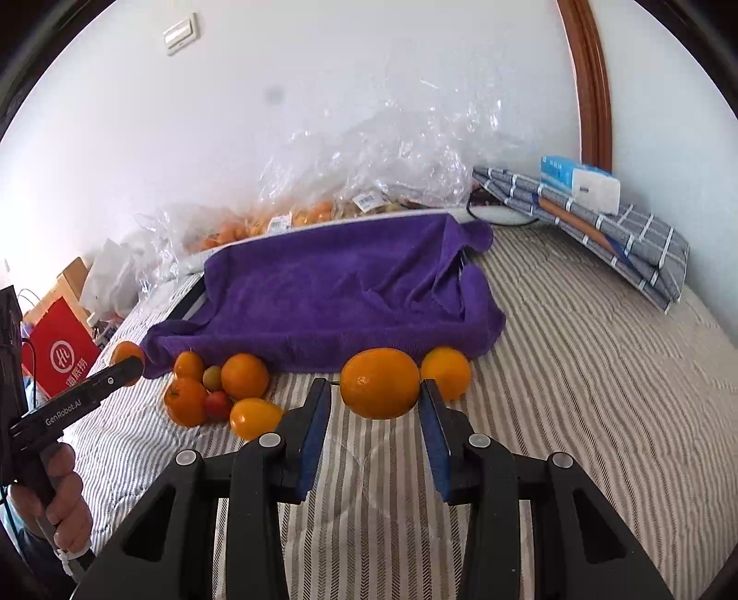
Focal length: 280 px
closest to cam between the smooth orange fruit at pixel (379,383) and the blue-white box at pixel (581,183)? The smooth orange fruit.
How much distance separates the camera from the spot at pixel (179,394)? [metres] 0.179m or so.
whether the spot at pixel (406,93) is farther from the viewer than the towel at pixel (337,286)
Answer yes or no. yes
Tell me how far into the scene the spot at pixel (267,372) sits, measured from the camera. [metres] Maybe 0.215m.
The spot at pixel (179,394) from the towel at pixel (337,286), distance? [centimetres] About 18.4cm apart.
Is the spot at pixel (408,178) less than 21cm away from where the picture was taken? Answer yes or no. no
